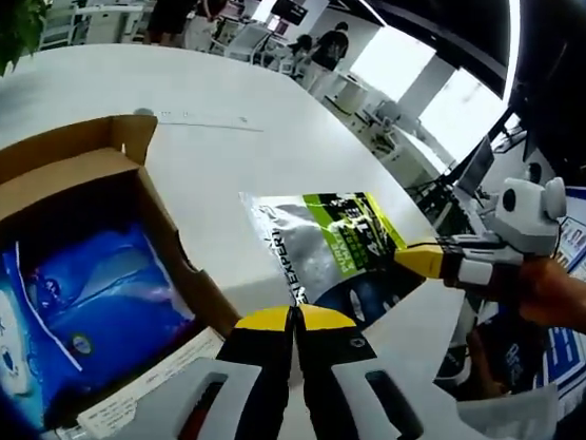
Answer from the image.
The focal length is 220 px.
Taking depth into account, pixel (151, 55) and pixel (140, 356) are 79 centimeters apart.
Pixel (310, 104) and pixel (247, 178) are 58 centimeters apart.
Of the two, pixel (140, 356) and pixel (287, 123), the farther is pixel (287, 123).
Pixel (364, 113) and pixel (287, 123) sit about 443 centimeters from each other.
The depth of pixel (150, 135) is 13 centimeters.
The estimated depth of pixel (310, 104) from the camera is 75 centimeters.
